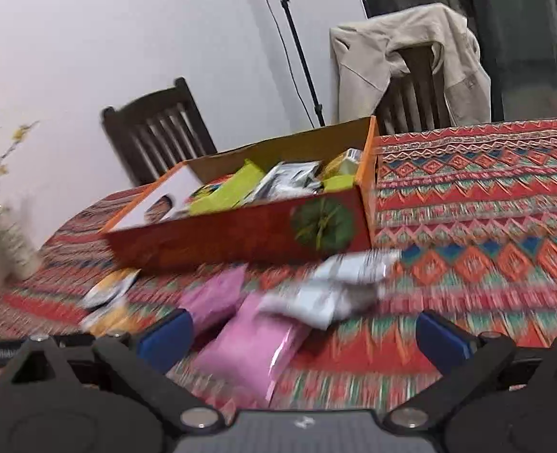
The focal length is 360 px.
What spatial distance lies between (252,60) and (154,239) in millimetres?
1562

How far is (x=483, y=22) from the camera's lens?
1383mm

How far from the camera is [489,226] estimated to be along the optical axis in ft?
0.922

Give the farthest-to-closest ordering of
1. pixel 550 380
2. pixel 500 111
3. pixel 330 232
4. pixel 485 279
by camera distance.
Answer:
pixel 500 111 → pixel 330 232 → pixel 485 279 → pixel 550 380

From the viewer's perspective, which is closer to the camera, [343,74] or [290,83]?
[343,74]

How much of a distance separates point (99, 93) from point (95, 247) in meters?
0.581

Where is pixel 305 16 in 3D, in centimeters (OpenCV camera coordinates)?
(12.2, -108.1, 160.5)

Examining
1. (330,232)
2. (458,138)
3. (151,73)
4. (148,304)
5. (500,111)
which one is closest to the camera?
(330,232)

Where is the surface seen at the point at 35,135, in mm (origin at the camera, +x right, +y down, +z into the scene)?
(-625, -229, 737)

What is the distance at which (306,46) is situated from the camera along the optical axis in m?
1.666

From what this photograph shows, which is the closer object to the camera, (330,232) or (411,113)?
(330,232)

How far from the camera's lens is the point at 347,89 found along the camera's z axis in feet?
3.739

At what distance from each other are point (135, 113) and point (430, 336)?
1086mm

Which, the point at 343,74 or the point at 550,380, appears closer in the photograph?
the point at 550,380

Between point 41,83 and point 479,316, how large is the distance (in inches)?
40.70

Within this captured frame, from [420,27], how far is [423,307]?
105.8 cm

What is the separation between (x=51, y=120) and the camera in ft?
2.547

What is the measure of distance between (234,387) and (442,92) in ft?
3.702

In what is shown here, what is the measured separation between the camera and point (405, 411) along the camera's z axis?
5.6cm

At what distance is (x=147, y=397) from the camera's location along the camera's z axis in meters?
0.062

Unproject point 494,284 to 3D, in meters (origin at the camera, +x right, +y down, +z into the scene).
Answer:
(0.156, 0.042, 0.222)

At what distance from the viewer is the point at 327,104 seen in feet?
5.749

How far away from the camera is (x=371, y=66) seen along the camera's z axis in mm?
1075
